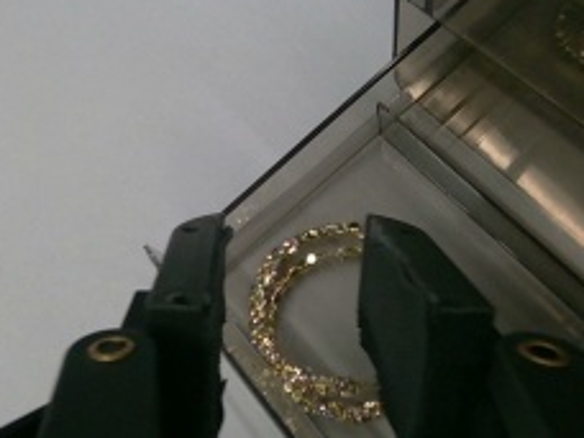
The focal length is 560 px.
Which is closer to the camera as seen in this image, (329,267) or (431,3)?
(431,3)

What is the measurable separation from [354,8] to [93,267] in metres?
0.110

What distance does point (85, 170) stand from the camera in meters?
0.169

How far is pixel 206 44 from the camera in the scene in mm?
176

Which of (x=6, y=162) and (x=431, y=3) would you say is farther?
(x=6, y=162)

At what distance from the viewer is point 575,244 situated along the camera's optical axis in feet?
0.457

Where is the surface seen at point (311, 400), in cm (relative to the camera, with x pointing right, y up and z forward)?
(0.4, -4.5, 13.8)

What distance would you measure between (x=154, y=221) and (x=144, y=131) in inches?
1.19

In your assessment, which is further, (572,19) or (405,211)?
(405,211)

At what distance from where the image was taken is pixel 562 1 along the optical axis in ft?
0.300

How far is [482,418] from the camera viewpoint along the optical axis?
0.230ft

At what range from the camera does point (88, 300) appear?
156mm

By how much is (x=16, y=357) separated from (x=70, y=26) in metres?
0.113

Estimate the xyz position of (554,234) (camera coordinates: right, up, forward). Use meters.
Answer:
(0.063, -0.004, 0.141)

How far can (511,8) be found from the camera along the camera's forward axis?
102 millimetres

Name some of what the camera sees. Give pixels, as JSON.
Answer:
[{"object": "gold bracelet", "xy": [311, 385]}]

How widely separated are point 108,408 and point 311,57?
13.2cm

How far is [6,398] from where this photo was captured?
15.0 centimetres
